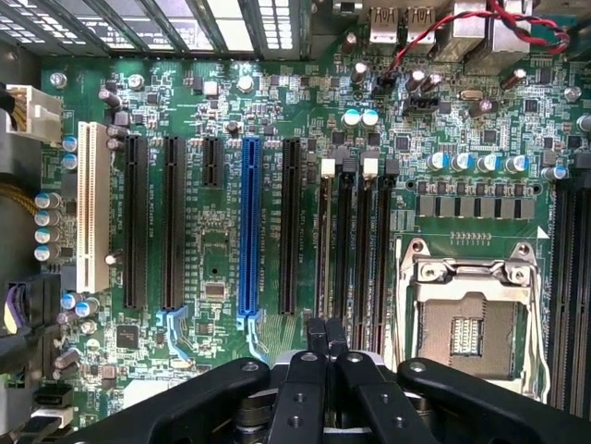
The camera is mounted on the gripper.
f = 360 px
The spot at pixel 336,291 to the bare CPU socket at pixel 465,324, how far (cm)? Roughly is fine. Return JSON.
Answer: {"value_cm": 7}
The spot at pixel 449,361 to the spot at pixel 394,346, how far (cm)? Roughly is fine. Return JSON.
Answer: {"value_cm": 3}
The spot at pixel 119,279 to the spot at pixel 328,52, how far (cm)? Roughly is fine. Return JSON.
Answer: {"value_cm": 16}
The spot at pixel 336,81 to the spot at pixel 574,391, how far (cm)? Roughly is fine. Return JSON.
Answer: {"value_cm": 21}
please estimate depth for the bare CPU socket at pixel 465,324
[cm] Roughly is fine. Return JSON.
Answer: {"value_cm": 19}
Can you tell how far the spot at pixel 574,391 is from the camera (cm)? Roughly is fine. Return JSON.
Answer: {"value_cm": 19}
